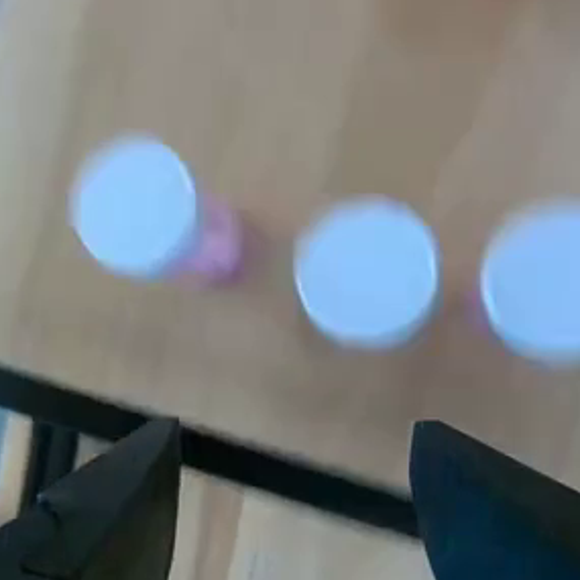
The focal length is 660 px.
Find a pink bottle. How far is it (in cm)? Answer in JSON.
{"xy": [155, 228], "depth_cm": 13.0}
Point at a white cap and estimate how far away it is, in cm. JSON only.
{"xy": [369, 249], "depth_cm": 12.3}
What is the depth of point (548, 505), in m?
0.075
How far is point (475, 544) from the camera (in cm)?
8.5
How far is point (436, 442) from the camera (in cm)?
9.7
